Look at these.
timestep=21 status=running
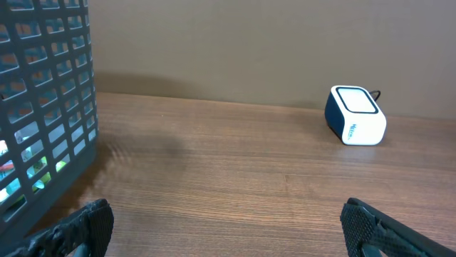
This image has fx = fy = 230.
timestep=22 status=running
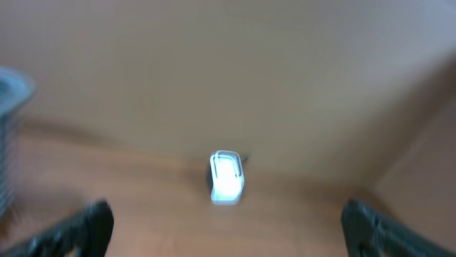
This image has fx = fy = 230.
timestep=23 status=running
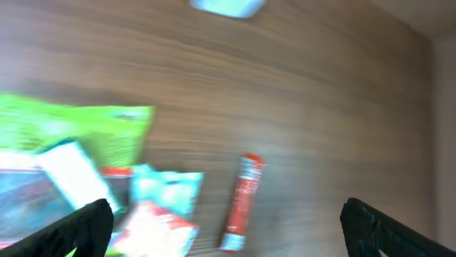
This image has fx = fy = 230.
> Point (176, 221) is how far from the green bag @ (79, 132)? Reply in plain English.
The estimated distance from point (176, 221) to the green bag @ (79, 132) is 5.9 inches.
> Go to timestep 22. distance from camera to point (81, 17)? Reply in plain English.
Point (81, 17) sits 20.7 inches from the camera.
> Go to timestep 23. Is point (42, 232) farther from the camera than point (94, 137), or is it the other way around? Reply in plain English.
Comparing point (42, 232) with point (94, 137), the object at greater depth is point (94, 137).
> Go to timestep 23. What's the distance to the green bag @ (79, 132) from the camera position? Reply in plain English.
Judging by eye, the green bag @ (79, 132) is 9.5 inches from the camera.
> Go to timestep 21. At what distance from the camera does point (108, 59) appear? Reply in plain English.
The z-distance from the camera to point (108, 59) is 23.1 inches.
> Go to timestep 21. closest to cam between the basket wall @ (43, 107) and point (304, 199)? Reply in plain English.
The basket wall @ (43, 107) and point (304, 199) differ in depth, and the closer of them is the basket wall @ (43, 107).
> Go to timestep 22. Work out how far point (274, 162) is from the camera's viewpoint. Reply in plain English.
In camera coordinates, point (274, 162) has a depth of 34.6 inches.
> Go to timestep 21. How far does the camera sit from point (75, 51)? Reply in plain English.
Measured from the camera, point (75, 51) is 11.0 inches away.
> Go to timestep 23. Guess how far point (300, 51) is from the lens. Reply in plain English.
The scene depth at point (300, 51) is 17.4 inches.
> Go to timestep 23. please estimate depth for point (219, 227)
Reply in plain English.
Seen from the camera, point (219, 227) lies at a depth of 13.6 inches.
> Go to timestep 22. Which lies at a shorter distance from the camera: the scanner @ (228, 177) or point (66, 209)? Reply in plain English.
Checking the scanner @ (228, 177) against point (66, 209), the one with less depth is point (66, 209).
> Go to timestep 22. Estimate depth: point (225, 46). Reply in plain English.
The depth of point (225, 46) is 24.2 inches.
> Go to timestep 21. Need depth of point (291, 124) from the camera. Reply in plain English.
The estimated depth of point (291, 124) from the camera is 21.0 inches.
